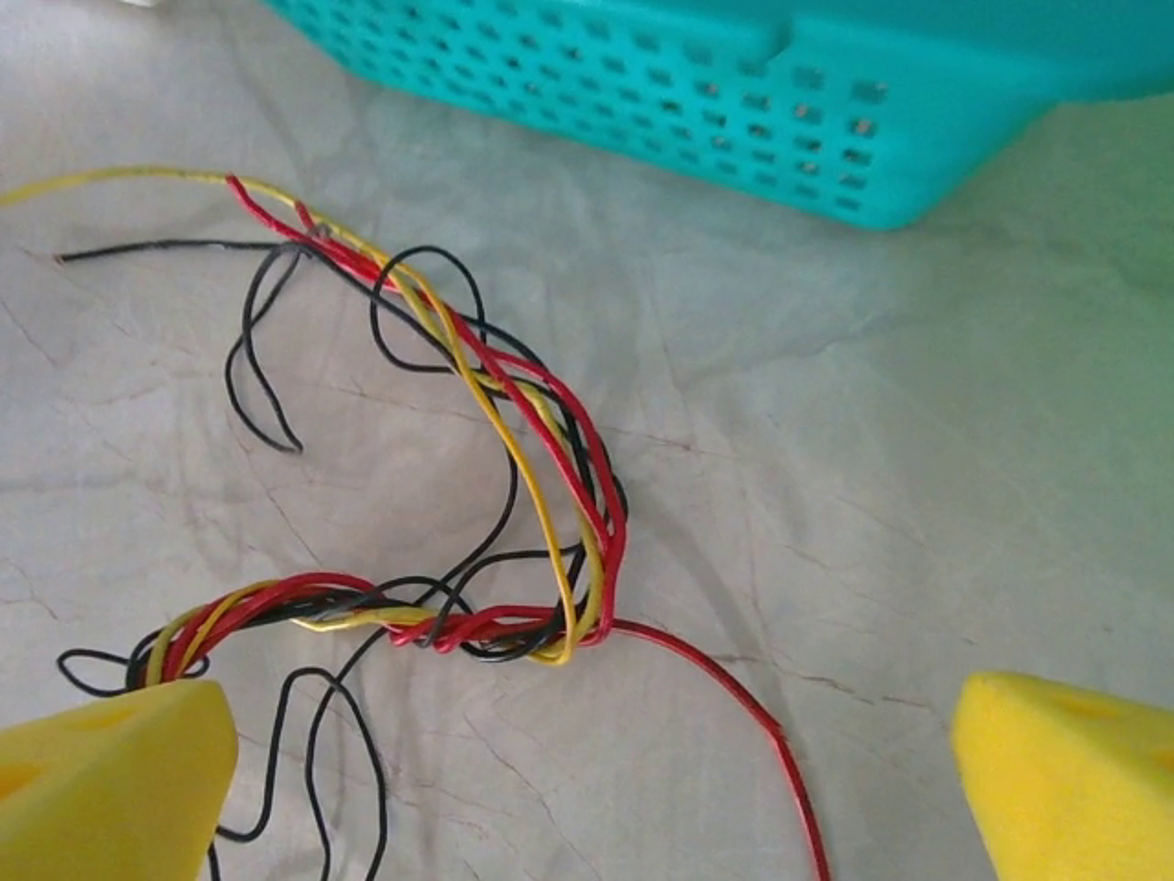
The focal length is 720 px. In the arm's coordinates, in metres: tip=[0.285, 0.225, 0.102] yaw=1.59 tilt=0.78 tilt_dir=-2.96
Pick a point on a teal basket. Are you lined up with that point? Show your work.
Teal basket: at (850, 111)
Spot straight below the gripper: (649, 694)
Error right in the picture: about 0.048 m
Error up in the picture: about 0.105 m
Picture right, in the arm's axes = (cos(yaw), sin(yaw)) = (cos(1.59), sin(1.59)) = (-0.019, 1.000)
Picture up, in the arm's axes = (-sin(yaw), cos(yaw)) = (-1.000, -0.019)
Move = error right * picture right + error up * picture up = 0.048 * (-0.019, 1.000) + 0.105 * (-1.000, -0.019) = (-0.106, 0.046) m
New position = tip + move = (0.285, 0.225) + (-0.106, 0.046) = (0.179, 0.271) m
Length of the move = sqrt((-0.106)^2 + 0.046^2) = 0.116 m
Lined up (within 0.02 m)? 0.116 >= 0.02, so no
